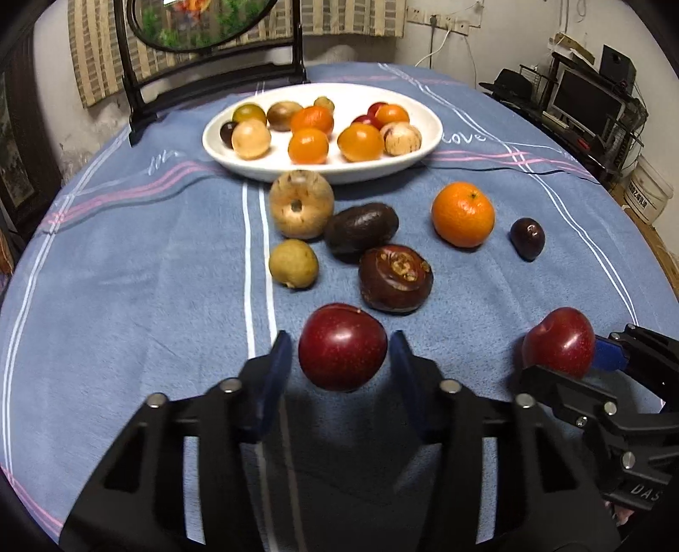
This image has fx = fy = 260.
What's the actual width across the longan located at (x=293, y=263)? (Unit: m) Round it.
0.03 m

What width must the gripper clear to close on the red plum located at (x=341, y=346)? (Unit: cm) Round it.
4 cm

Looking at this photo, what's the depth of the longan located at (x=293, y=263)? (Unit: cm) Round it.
14 cm

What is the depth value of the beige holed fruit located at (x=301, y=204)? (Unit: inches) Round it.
6 in

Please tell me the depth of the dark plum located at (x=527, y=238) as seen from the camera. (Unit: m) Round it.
0.15 m

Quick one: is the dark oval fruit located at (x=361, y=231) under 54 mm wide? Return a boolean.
True

